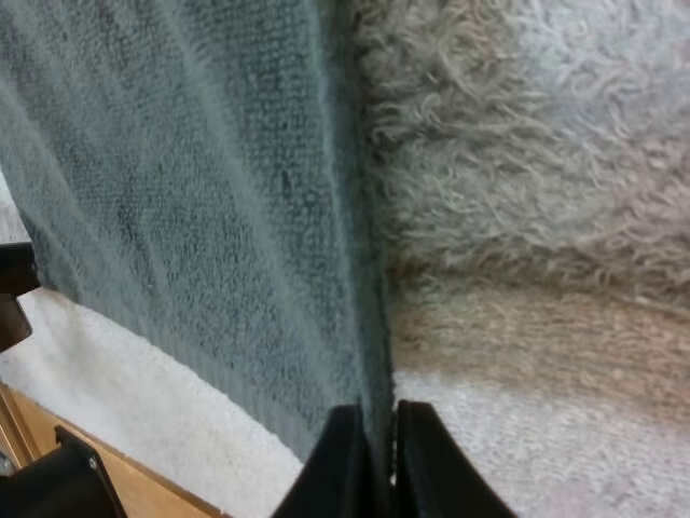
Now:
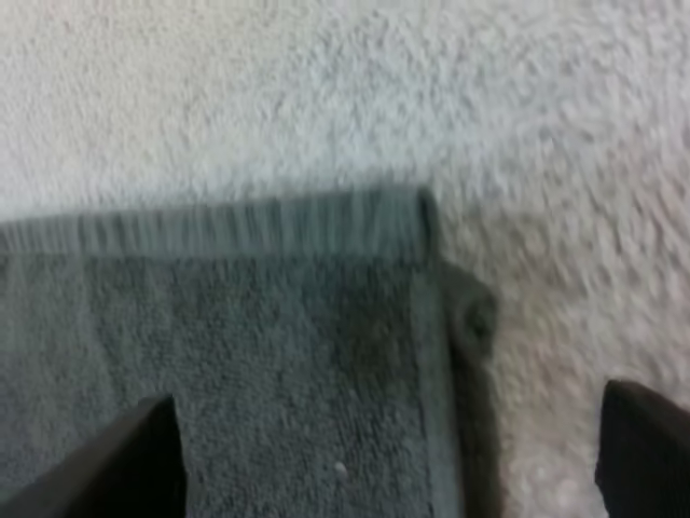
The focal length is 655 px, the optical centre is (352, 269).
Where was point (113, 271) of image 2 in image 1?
out of view
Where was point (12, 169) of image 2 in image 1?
out of view
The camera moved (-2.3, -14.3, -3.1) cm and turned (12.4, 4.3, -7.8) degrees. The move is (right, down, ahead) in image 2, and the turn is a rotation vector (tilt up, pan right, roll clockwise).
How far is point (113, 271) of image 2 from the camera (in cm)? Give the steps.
Match in image 1: out of view, so can't triangulate
Depth by eye ≈ 18.4 cm
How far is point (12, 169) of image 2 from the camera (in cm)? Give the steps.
Match in image 1: out of view, so can't triangulate
Depth by eye ≈ 26.9 cm
